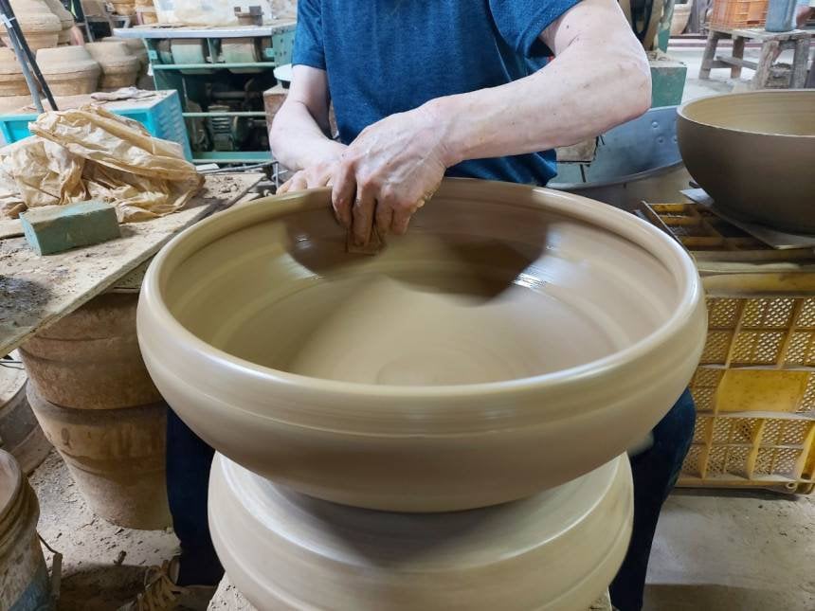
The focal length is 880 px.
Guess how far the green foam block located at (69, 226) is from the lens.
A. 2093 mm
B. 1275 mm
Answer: B. 1275 mm
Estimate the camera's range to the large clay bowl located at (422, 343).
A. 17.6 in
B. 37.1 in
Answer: B. 37.1 in
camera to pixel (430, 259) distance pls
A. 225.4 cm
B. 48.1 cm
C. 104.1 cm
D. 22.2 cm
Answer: C. 104.1 cm
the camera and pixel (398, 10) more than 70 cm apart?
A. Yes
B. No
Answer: A. Yes
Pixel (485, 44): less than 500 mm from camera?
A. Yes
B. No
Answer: B. No
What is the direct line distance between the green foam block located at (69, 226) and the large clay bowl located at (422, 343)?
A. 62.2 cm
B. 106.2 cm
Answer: A. 62.2 cm
